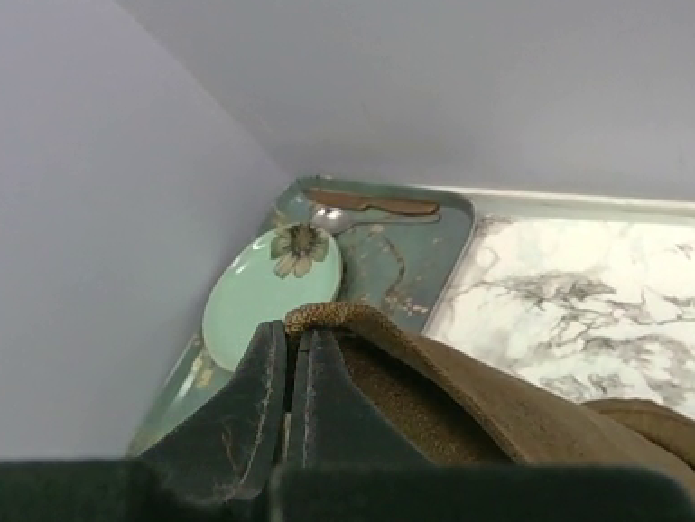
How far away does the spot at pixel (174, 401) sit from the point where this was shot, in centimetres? About 84.2 cm.
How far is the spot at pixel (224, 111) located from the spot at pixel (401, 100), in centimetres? About 27.5 cm.
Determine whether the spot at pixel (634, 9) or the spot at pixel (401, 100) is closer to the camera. The spot at pixel (634, 9).
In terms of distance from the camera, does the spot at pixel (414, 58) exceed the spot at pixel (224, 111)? No.
